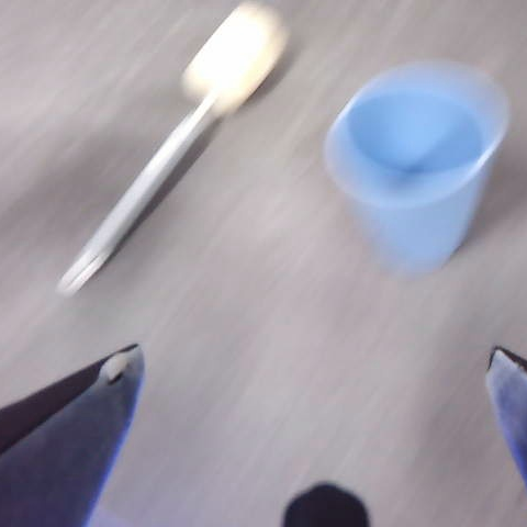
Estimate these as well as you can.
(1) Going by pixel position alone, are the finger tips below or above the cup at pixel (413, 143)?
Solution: Below.
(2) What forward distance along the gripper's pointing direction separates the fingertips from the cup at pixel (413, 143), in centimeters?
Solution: 19.2 centimeters.
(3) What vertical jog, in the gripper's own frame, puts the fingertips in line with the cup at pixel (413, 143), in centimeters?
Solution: Up: 3.1 centimeters.
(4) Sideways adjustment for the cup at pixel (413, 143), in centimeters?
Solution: Right: 5.8 centimeters.
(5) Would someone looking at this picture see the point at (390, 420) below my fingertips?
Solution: Yes.
